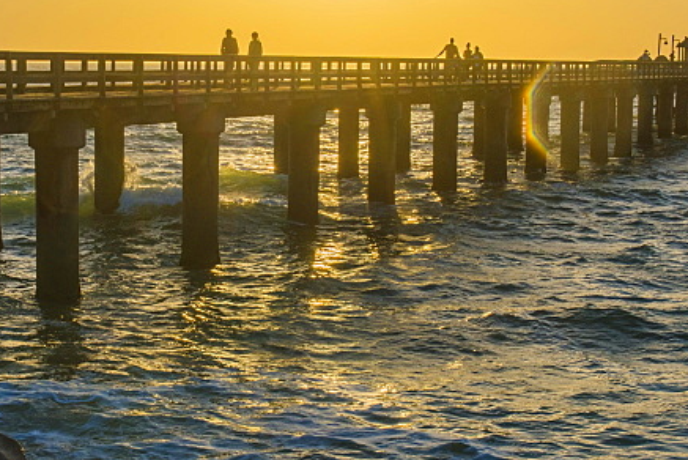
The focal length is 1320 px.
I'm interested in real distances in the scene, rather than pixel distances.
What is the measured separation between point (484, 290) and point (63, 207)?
28.9 ft

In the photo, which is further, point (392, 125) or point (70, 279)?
point (392, 125)

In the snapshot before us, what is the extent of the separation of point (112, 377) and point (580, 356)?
24.2 feet

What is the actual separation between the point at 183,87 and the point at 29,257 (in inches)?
215

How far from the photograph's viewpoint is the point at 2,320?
852 inches

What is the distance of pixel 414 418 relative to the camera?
16339 mm

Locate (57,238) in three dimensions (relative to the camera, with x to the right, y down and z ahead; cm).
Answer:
(-500, 15, 2274)

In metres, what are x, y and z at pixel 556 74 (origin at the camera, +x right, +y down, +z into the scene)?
(9.10, -6.70, 58.76)

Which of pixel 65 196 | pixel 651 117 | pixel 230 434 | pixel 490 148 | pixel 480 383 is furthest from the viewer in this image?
pixel 651 117

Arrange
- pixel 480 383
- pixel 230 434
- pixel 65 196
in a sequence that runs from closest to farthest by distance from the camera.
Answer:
pixel 230 434, pixel 480 383, pixel 65 196

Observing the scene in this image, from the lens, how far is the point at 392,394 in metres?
17.6

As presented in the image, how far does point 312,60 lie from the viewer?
34.9m

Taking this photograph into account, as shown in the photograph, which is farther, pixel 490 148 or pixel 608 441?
pixel 490 148

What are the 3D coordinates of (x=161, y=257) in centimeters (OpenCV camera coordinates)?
(-412, 62, 2962)

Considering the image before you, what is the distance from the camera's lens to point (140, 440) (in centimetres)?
1470

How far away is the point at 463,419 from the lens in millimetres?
16378

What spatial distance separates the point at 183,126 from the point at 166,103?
4.33ft

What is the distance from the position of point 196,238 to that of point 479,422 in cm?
1270

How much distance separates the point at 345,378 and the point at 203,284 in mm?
8356

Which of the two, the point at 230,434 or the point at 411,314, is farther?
the point at 411,314

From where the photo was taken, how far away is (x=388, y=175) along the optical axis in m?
40.0

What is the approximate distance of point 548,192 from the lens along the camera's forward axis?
4995 cm

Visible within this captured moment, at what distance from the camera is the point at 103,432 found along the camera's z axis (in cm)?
1492
